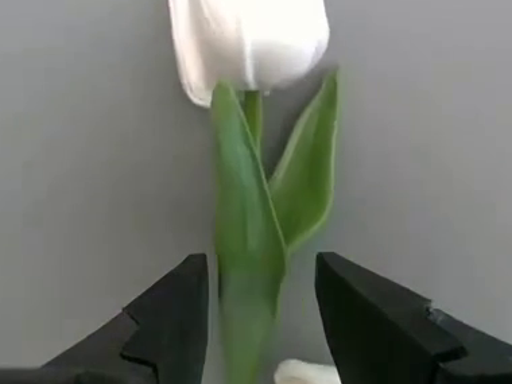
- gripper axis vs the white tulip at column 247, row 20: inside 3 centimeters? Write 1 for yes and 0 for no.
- 0
